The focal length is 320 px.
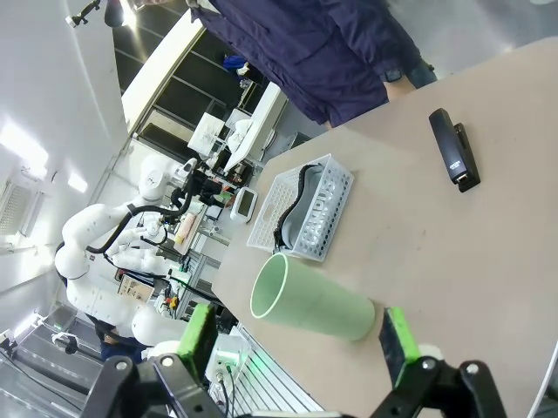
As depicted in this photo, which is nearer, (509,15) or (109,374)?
(109,374)

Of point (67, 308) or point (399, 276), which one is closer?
point (399, 276)

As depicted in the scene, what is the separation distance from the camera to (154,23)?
4847 millimetres

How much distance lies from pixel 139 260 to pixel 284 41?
2047 mm

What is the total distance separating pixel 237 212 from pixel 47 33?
6.616ft

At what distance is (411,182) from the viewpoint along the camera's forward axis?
47.3 cm

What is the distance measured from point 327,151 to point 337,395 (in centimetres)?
60.8

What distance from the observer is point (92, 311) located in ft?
2.879

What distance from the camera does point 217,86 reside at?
5.765 m

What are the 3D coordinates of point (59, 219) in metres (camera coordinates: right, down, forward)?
(-3.133, 0.048, 3.732)

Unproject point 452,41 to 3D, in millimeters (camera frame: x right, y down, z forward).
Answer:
(1175, -1189, 1690)

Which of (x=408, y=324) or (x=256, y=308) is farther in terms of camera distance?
(x=256, y=308)

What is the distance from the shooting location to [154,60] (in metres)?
5.230

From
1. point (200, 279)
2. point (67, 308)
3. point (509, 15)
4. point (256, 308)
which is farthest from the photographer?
point (67, 308)

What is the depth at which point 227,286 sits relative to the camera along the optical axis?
1.065 metres

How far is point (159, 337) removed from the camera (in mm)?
897

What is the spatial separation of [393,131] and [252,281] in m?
0.554

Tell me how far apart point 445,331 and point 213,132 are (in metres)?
4.817

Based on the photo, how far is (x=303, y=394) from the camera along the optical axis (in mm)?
650

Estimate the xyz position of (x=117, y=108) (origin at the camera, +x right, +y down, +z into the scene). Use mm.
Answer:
(-2371, -1568, 4003)

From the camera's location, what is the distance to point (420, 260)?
1.272ft

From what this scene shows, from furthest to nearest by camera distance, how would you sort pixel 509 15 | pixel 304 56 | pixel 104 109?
1. pixel 104 109
2. pixel 509 15
3. pixel 304 56

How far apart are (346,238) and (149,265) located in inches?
81.10
